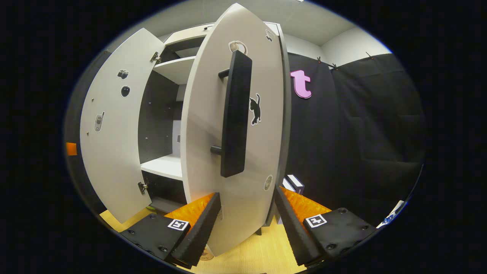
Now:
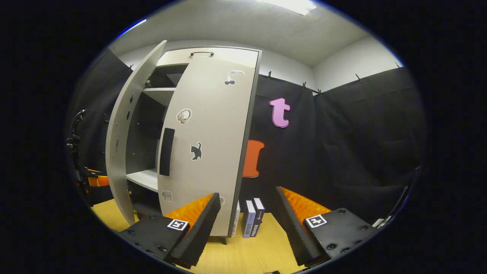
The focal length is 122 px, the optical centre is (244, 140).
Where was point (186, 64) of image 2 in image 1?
[203, 36]
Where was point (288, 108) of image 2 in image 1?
[308, 79]
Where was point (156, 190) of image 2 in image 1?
[179, 176]
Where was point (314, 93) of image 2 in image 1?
[330, 67]
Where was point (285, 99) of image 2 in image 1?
[304, 71]
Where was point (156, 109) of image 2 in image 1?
[168, 87]
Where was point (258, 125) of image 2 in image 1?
hidden
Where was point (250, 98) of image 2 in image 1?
[283, 58]
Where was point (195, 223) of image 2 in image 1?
on the gripper
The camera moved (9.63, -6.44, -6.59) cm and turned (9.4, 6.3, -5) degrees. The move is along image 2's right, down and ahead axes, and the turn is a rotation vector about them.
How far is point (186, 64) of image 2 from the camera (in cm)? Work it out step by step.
In image 1: (203, 36)
Lens distortion: too large to triangulate
Estimated depth ≈ 43.3 cm
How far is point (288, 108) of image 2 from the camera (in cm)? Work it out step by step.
In image 1: (308, 79)
Lens distortion: too large to triangulate
Estimated depth ≈ 99.6 cm
